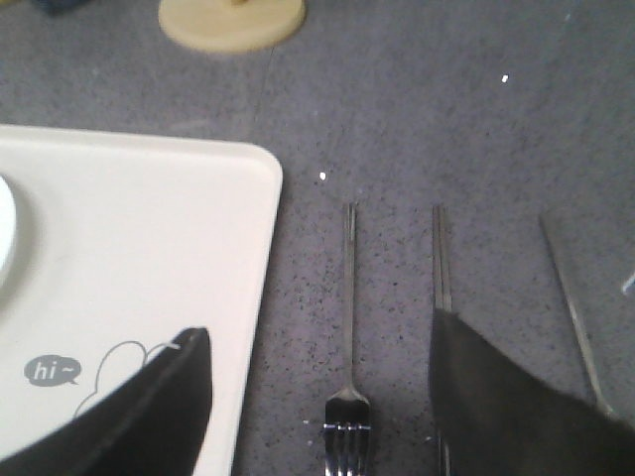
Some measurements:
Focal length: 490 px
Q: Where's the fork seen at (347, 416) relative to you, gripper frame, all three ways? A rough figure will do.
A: 0.01 m right / 0.12 m down / 0.11 m forward
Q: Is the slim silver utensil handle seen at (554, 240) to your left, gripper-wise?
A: no
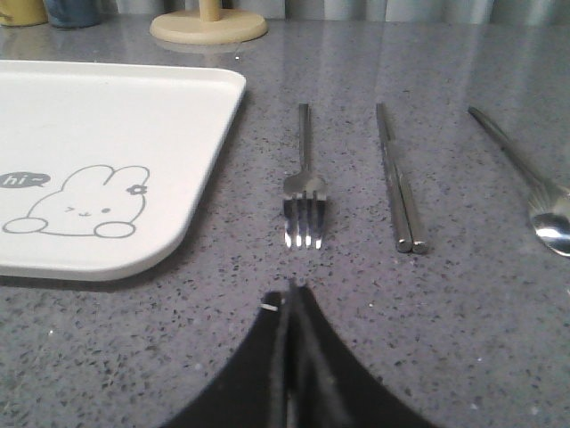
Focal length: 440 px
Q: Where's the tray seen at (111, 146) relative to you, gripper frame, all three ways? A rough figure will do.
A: 0.12 m left / 0.00 m up / 0.20 m forward
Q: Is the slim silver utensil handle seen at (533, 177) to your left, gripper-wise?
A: no
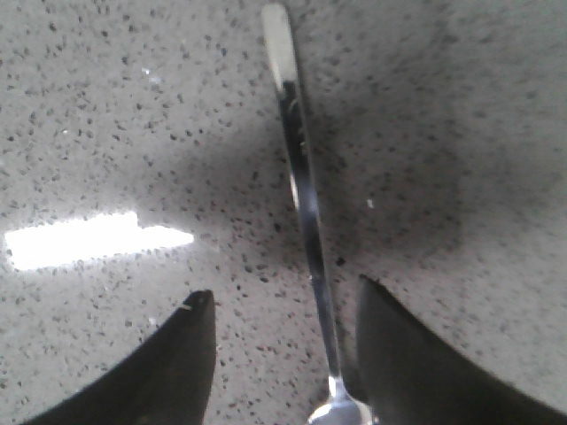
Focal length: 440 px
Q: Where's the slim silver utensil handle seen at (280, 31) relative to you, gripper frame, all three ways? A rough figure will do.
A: 0.00 m left / 0.07 m up / 0.06 m forward
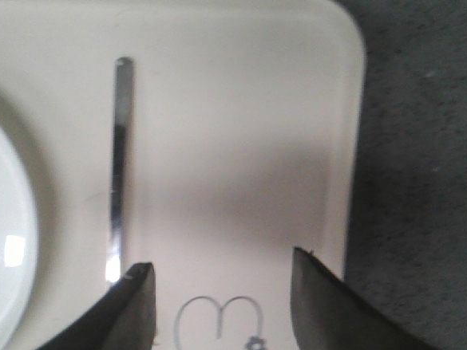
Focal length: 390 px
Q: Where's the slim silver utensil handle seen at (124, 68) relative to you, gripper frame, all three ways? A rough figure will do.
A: 0.05 m left / 0.05 m up / 0.12 m forward
